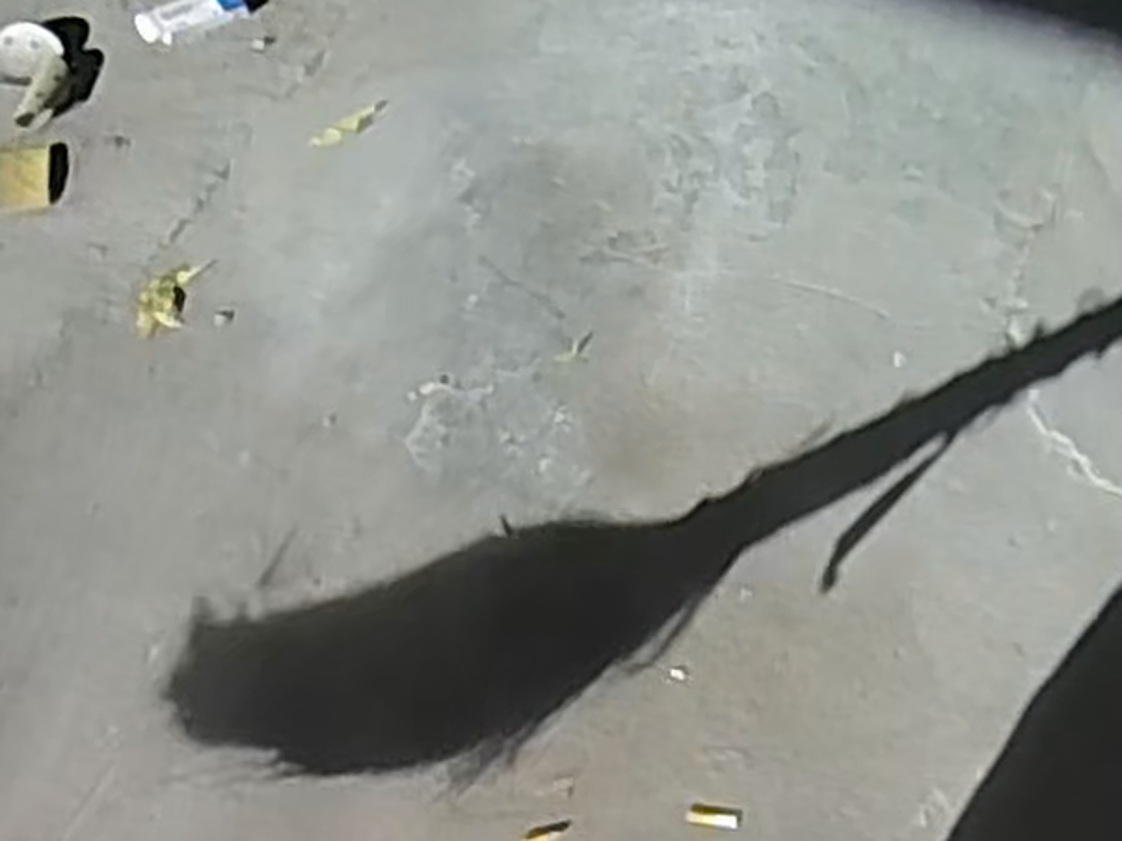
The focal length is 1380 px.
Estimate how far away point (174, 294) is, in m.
1.699
